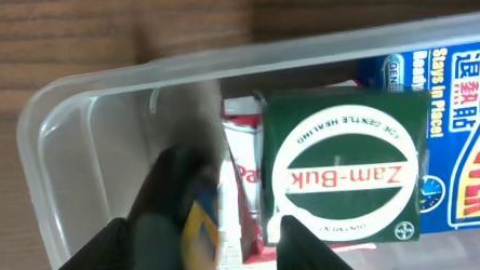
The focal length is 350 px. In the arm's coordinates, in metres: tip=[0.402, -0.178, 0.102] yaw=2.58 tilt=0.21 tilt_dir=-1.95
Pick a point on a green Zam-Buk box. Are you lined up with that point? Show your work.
Green Zam-Buk box: at (343, 133)
Going straight down, the gripper lands at: (202, 121)
Offset right in the image ≈ 0.054 m
Offset up in the image ≈ 0.016 m (measured in the arm's xy plane; from this camera angle, the point appears below the landing spot)
Image right, in the arm's axes = (cos(yaw), sin(yaw)) = (cos(2.58), sin(2.58)) = (-0.846, 0.533)
Image up, in the arm's axes = (-sin(yaw), cos(yaw)) = (-0.533, -0.846)
Move = offset right × image right + offset up × image up = 0.054 × (-0.846, 0.533) + 0.016 × (-0.533, -0.846) = (-0.054, 0.015) m
Goal = tip + move = (0.402, -0.178) + (-0.054, 0.015) = (0.348, -0.163) m
Distance to move = √((-0.054)² + 0.015²) = 0.056 m
Lined up (within 0.02 m)? 0.056 ≥ 0.02, so no
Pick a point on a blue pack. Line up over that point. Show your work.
Blue pack: at (478, 190)
Going straight down, the gripper lands at: (202, 121)
Offset right in the image ≈ 0.138 m
Offset up in the image ≈ -0.023 m
Image right, in the arm's axes = (cos(yaw), sin(yaw)) = (cos(2.58), sin(2.58)) = (-0.846, 0.533)
Image up, in the arm's axes = (-sin(yaw), cos(yaw)) = (-0.533, -0.846)
Move = offset right × image right + offset up × image up = 0.138 × (-0.846, 0.533) + (-0.023) × (-0.533, -0.846) = (-0.104, 0.093) m
Goal = tip + move = (0.402, -0.178) + (-0.104, 0.093) = (0.298, -0.085) m
Distance to move = √((-0.104)² + 0.093²) = 0.140 m
Already lined up (within 0.02 m)? 0.140 ≥ 0.02, so no
